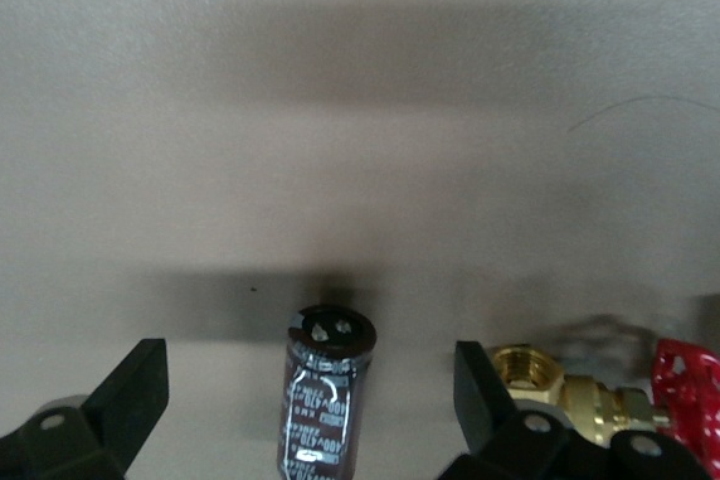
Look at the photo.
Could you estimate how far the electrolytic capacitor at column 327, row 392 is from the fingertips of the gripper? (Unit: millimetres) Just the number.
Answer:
10
